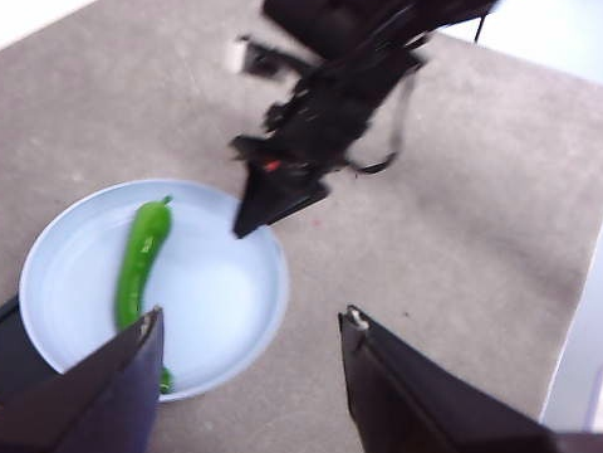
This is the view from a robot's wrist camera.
What is the depth value of the glossy green pepper? Use millimeters. Roughly is fine.
Answer: 532
How far across, left or right, is the glossy green pepper from the jaws? Use millimeters. Roughly is fine. Use signs: + is right.
Answer: -96
Is the gap between the fingertips and the plate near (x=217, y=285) smaller than 600 millimetres? Yes or no?
Answer: Yes
